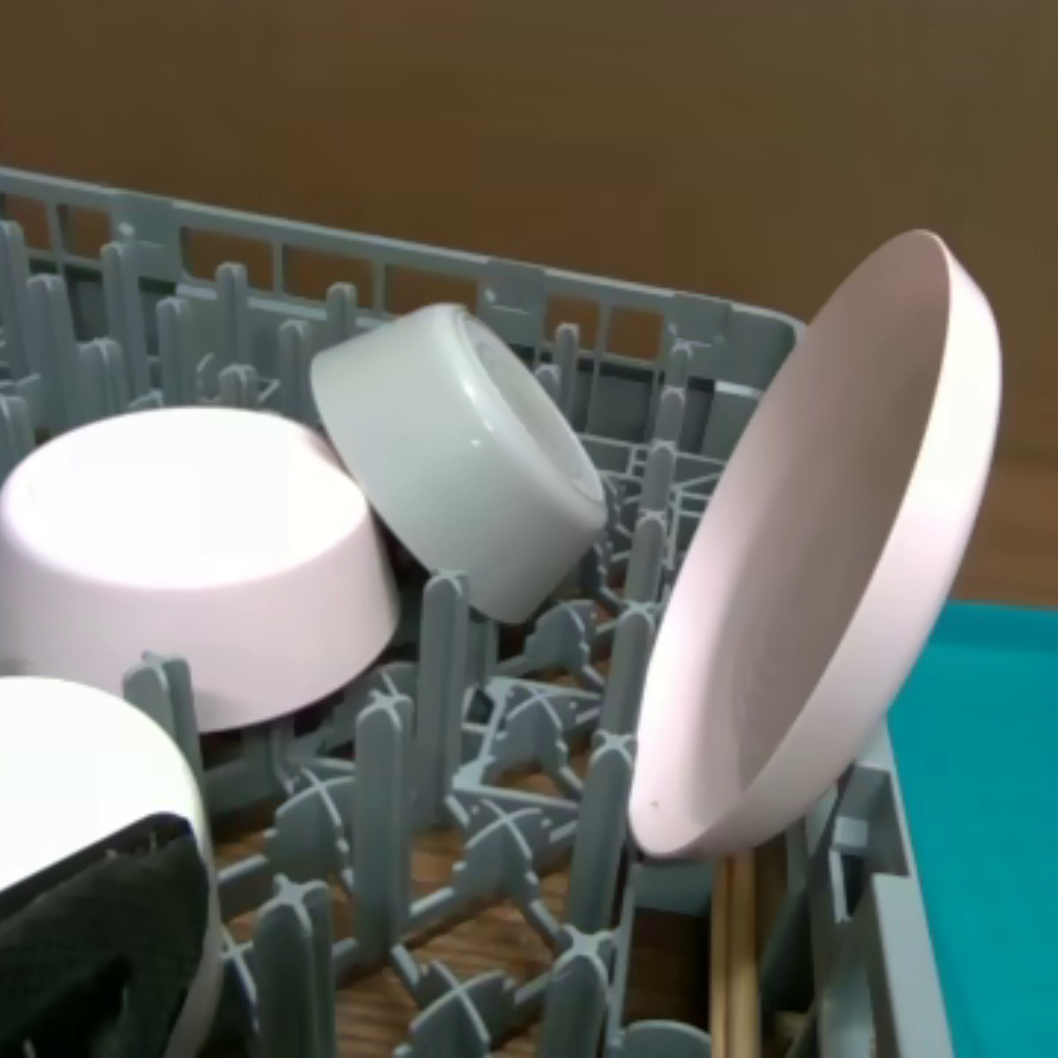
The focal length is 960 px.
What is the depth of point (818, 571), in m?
0.282
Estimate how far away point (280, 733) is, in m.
0.280
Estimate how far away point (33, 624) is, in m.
0.240
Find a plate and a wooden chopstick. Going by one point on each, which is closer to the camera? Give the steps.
Plate: at (827, 559), depth ~ 28.0 cm
Wooden chopstick: at (733, 956), depth ~ 24.8 cm
Compare the depths: 24.8 < 28.0
Closer to the camera: wooden chopstick
